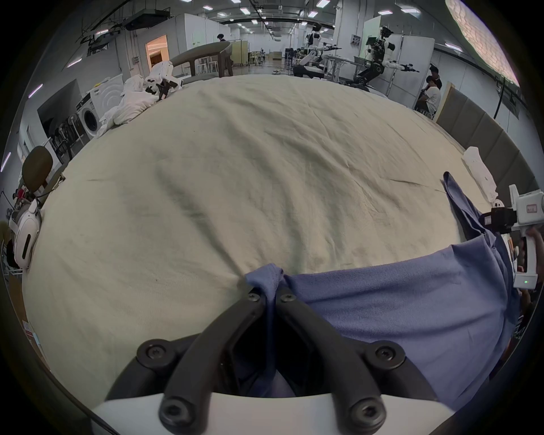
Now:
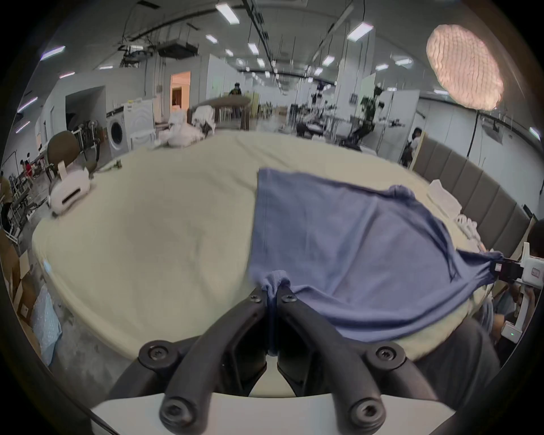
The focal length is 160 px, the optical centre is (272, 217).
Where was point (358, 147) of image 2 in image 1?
[366, 88]
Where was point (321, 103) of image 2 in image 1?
[319, 44]
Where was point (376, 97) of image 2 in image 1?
[384, 39]
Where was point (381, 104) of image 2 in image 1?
[391, 46]
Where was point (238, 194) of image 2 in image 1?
[146, 215]
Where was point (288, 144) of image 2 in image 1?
[277, 84]
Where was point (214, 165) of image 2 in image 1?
[144, 143]
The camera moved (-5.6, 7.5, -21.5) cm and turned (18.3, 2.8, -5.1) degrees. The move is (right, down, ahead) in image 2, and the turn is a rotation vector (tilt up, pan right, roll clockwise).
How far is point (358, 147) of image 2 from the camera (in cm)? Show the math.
In image 1: (366, 88)
Lens distortion: too large to triangulate
Estimated depth ≈ 229.5 cm
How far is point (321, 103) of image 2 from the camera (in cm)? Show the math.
In image 1: (319, 44)
Lens distortion: too large to triangulate
Estimated depth ≈ 321.0 cm
